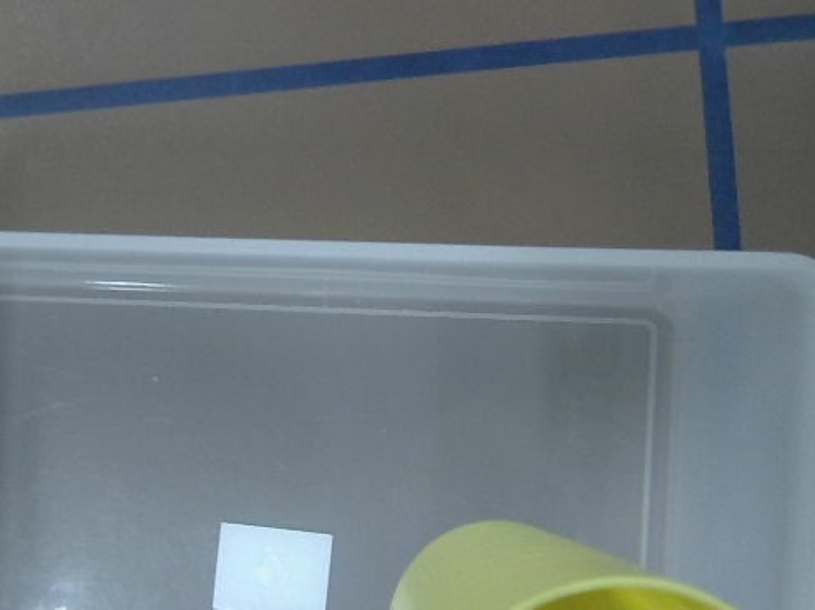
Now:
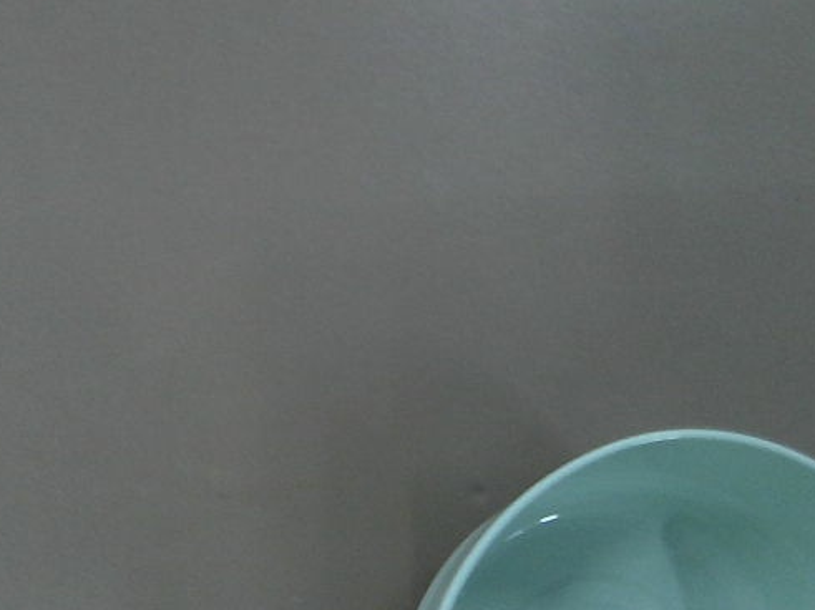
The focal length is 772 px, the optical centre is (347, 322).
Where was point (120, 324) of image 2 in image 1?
out of view
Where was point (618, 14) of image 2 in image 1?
out of view
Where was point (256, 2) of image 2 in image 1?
out of view
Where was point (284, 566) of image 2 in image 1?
out of view
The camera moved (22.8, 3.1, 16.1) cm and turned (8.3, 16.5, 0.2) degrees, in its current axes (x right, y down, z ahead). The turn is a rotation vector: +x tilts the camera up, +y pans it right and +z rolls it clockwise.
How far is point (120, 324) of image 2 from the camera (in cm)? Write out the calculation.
Same point in image 1: out of view, so can't triangulate
Depth by eye ≈ 18.5 cm
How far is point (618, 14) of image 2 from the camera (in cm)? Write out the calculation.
Same point in image 1: out of view, so can't triangulate
Depth by eye ≈ 22.5 cm
